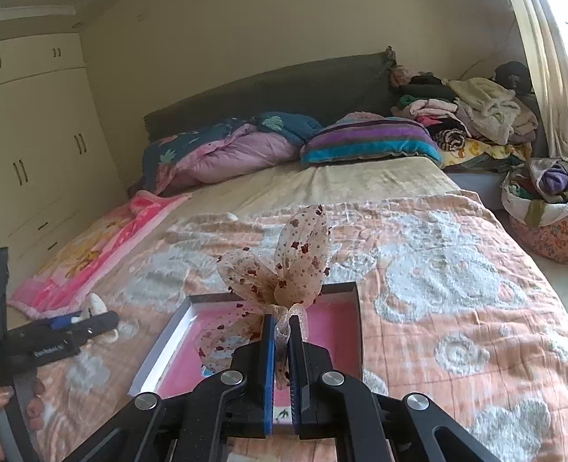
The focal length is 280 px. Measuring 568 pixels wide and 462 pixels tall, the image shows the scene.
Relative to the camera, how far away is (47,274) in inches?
35.14

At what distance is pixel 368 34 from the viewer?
1.676m

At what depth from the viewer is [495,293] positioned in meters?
0.329

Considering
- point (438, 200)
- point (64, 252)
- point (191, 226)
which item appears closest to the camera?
point (438, 200)

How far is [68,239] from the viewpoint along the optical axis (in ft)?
6.515

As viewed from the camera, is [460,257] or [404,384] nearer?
[404,384]

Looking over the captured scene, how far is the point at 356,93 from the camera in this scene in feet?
5.857

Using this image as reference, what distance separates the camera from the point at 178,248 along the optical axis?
754mm

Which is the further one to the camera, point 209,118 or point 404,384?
point 209,118

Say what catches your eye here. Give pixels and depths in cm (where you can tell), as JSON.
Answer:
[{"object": "box", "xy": [356, 302], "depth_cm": 37.8}, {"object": "sheer spotted mesh bow", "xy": [283, 266]}]

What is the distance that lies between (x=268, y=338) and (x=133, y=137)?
2.985m

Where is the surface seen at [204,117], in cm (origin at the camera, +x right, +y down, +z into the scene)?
(-66.1, -95.8, 209.8)

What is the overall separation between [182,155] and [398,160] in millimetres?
1048

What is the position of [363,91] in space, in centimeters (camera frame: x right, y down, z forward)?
(57.6, -103.3, 176.5)

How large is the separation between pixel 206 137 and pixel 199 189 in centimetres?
28.6

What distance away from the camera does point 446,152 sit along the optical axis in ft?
4.204

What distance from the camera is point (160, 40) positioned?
195.5cm

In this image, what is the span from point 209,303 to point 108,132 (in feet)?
9.649
